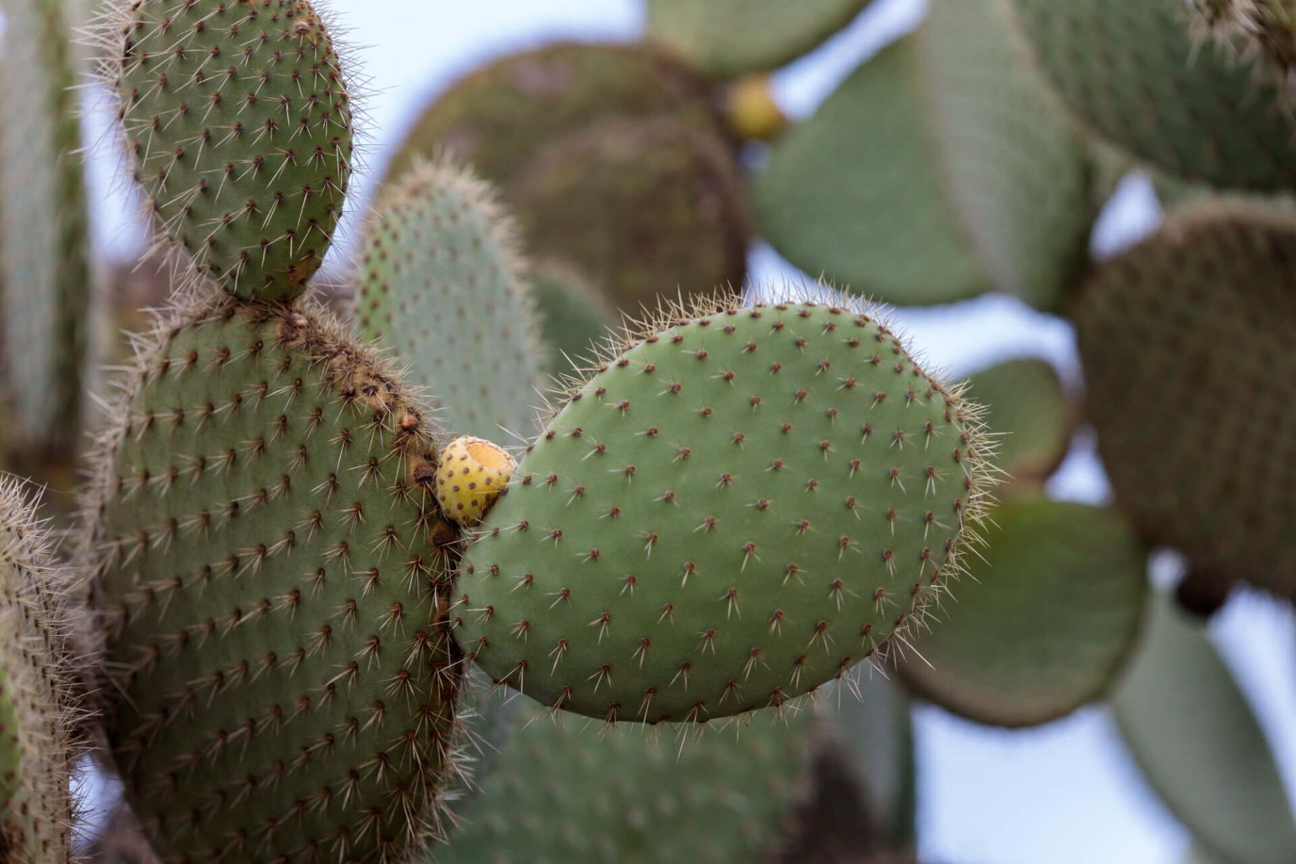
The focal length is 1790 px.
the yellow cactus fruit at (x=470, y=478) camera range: 37 inches
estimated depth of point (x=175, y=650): 40 inches
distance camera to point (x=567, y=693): 36 inches
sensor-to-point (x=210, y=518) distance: 39 inches
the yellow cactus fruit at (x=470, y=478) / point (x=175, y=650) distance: 9 inches
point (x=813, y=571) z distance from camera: 35 inches
